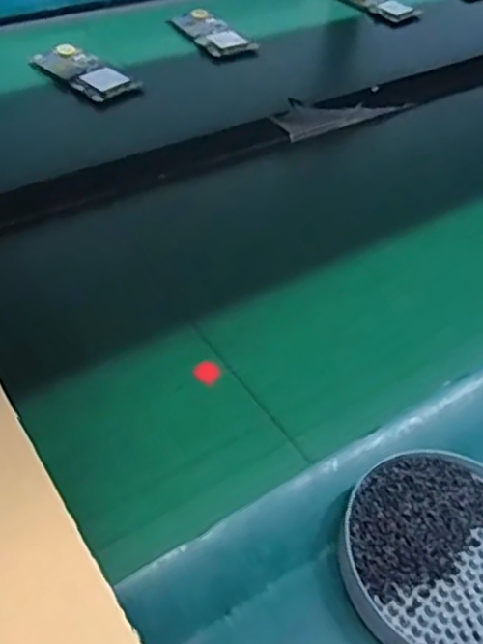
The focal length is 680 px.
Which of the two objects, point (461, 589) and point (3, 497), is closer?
point (3, 497)

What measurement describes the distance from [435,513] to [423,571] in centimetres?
3.2

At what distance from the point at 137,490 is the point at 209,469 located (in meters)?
0.045

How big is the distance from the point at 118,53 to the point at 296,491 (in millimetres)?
558

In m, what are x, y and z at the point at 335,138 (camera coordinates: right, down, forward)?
(0.095, -0.186, 0.687)

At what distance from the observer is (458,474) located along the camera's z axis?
0.398m

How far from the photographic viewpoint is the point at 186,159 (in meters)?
0.621

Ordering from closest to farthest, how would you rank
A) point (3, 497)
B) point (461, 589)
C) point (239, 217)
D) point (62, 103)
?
point (3, 497) → point (461, 589) → point (239, 217) → point (62, 103)

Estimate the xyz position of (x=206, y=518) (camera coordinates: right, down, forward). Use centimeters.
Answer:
(-2.0, 11.1, 39.3)

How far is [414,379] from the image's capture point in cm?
46.7

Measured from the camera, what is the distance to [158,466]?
0.411 m

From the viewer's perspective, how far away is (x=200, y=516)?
1.294 feet

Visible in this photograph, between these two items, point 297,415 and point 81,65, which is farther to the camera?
point 81,65

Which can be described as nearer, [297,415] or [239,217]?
[297,415]

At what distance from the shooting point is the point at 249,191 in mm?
619

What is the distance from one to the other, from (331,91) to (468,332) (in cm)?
72.6

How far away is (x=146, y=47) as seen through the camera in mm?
765

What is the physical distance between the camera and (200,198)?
0.605 metres

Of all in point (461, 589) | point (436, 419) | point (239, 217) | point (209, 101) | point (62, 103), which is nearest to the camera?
point (461, 589)

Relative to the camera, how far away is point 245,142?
654 millimetres

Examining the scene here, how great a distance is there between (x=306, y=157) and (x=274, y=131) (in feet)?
0.134

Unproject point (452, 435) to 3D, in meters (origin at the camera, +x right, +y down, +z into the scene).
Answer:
(0.129, 0.070, 0.429)

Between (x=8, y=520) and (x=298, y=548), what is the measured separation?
0.153m
